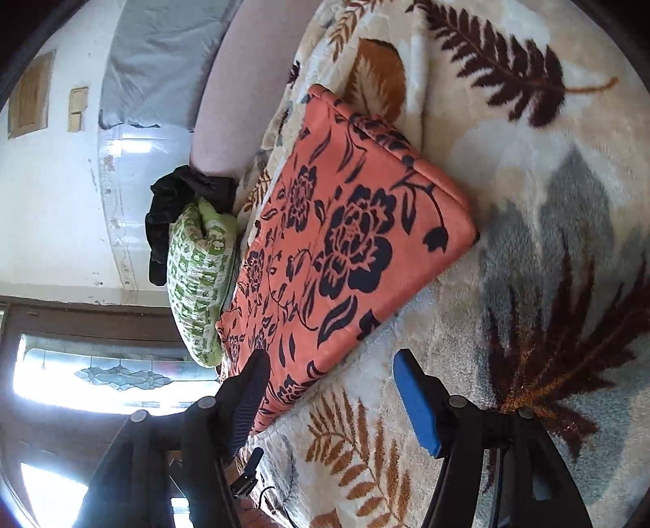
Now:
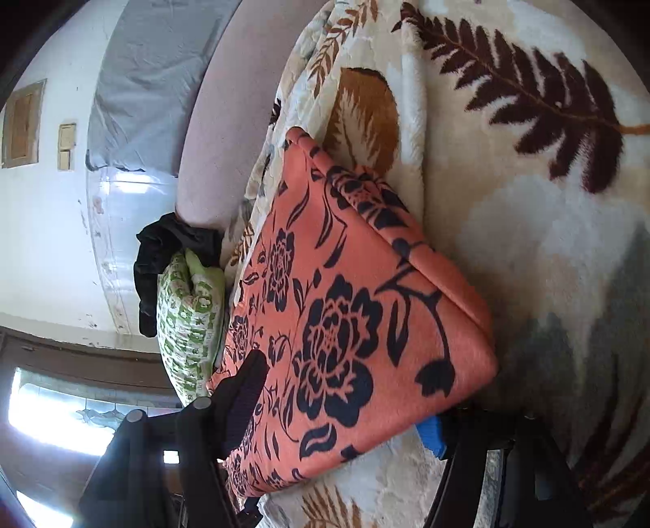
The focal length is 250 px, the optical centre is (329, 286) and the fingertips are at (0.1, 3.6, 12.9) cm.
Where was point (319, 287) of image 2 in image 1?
[340, 198]
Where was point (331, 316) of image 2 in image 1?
[353, 214]
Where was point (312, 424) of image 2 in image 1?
[333, 303]
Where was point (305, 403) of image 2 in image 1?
[328, 286]
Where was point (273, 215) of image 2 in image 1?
[294, 157]
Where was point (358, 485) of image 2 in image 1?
[366, 379]
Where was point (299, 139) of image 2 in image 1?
[322, 93]
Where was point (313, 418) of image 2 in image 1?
[335, 297]
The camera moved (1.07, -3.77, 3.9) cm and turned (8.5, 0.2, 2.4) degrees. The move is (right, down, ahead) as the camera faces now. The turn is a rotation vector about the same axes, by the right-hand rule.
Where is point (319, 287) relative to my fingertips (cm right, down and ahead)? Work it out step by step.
In image 1: (340, 198)
Lens distortion: too large to triangulate
Estimated depth ≈ 14.2 cm
Right of the camera = (x − centre x) × depth ÷ focal length = (319 − 329) × 14.2 ÷ 250 = -0.6 cm
Down from the camera = (y − centre y) × depth ÷ focal length = (287 − 286) × 14.2 ÷ 250 = 0.1 cm
From the fingertips = (right, down, depth) − fingertips = (-0.6, 0.1, 14.2) − (0.1, 3.6, 12.9) = (-0.7, -3.5, 1.3) cm
Would closing now pinch that exact spot? no
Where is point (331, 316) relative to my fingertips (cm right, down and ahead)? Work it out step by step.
In image 1: (353, 214)
Lens distortion: small
Corrected for the turn = (353, 214) rotated by (-8.5, -0.2, -2.4) degrees = (349, 252)
Parallax in y = 252 − 316 = -64 px
Pixels from centre = 252 − 286 = -34 px
Depth = (focal length × move down − pixels from centre × move ahead) ÷ parallax = (250 × (-3.77) − (-34) × 3.9) ÷ (-64) = (-942.5 − (-132.6)) ÷ (-64) = -809.9 ÷ (-64) = 12.7 cm
Right of the camera = (x − centre x) × depth ÷ focal length = (331 − 329) × 12.7 ÷ 250 = 0.1 cm
Down from the camera = (y − centre y) × depth ÷ focal length = (316 − 286) × 12.7 ÷ 250 = 1.5 cm
From the fingertips = (right, down, depth) − fingertips = (0.1, 1.5, 12.7) − (0.1, 3.6, 12.9) = (0.0, -2.1, -0.2) cm
Would closing now pinch that exact spot? no
